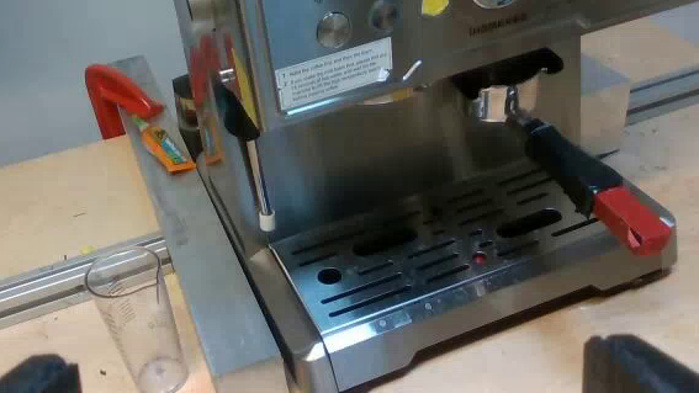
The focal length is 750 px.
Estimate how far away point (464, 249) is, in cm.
57.9
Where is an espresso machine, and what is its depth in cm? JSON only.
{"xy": [412, 191], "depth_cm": 63.5}
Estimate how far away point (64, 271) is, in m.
0.657
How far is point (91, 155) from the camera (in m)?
0.853
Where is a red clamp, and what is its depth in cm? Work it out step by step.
Position in the image: (629, 218)
Edge pixels: (599, 193), (661, 249)
Size in the image = sqrt((661 - 599)^2 + (249 - 193)^2) = 84 px
Actual size ≈ 4.9 cm
Depth = focal length * actual size / size in the image = 750 * 4.9 / 84 = 43.8 cm
